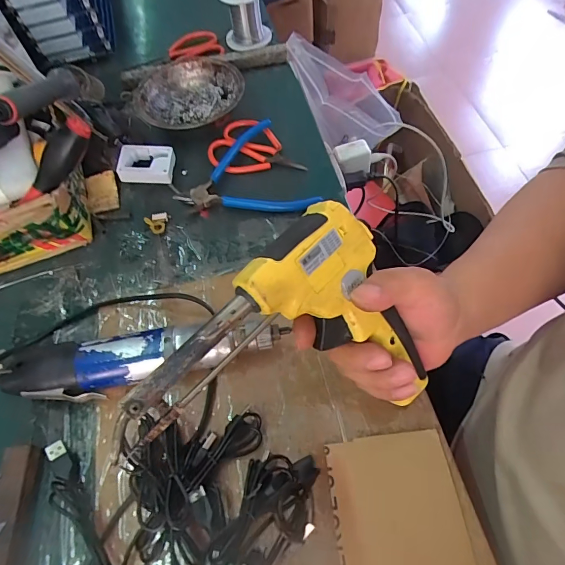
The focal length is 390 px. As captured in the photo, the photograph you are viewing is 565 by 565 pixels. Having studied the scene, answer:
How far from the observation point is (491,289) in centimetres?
30.4

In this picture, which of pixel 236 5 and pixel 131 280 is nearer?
pixel 131 280

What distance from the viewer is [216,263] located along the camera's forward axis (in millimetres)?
383

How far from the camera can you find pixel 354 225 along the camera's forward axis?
0.246 m

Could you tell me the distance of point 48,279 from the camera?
0.387 metres

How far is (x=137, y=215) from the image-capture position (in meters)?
0.420

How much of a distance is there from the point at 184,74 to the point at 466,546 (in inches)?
21.69

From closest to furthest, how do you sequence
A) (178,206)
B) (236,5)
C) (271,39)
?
(178,206)
(236,5)
(271,39)

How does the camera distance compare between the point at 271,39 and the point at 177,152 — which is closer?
the point at 177,152

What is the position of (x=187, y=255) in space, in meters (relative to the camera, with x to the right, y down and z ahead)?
(-0.095, -0.027, 0.391)

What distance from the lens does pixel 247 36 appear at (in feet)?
1.791

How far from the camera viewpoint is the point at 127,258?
393mm

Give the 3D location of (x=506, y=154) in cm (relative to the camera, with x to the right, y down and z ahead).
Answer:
(81.3, -46.7, 142.0)

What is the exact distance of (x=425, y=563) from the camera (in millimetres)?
256

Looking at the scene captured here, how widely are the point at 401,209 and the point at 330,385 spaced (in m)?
0.557

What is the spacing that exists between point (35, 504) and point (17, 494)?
0.021m

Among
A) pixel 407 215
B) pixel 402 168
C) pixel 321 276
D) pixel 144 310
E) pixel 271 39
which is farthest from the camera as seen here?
pixel 402 168

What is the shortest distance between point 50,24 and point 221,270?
44.3cm

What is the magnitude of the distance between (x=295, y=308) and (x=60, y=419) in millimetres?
231

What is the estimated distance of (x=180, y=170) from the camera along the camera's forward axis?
44.2cm

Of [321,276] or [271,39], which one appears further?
[271,39]

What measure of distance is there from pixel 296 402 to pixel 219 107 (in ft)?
1.161

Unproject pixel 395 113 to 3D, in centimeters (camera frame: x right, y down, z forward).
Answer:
(16.8, -25.1, 57.9)
